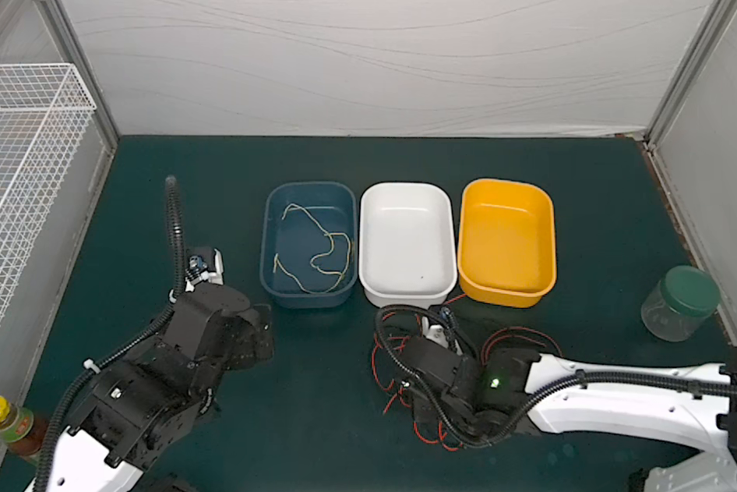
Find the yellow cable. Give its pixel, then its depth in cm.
(329, 235), 106.7 cm
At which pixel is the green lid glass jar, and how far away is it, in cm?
(671, 311), 88.1 cm
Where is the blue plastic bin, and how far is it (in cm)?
(308, 239), 106.6 cm
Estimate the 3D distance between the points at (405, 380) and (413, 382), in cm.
0.9
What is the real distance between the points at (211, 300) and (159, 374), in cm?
8.3
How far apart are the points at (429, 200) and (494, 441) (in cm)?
55.3
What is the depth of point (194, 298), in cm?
54.1
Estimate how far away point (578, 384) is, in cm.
53.5
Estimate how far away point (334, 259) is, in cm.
103.5
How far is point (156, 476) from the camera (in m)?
0.671
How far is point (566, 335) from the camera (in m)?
0.945
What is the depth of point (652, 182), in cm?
117.3
